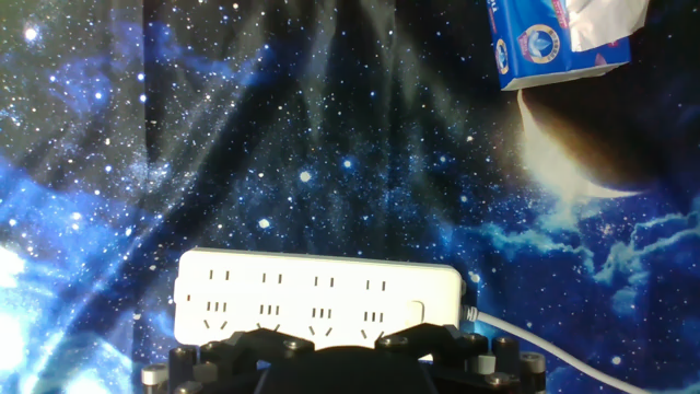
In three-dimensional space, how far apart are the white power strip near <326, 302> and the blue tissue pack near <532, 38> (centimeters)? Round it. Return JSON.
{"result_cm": 25}
